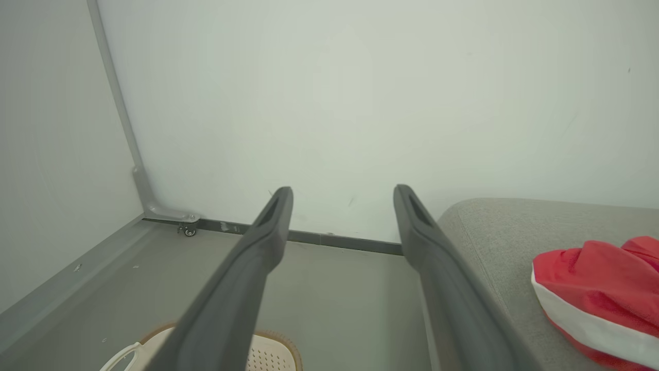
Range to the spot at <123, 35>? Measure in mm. Around 707 mm
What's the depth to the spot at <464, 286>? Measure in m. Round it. Around 0.07 m
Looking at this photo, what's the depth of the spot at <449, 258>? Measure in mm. Around 74 mm
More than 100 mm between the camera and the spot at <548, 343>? Yep
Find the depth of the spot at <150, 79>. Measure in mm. Around 756 mm
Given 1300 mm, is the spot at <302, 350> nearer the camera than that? Yep
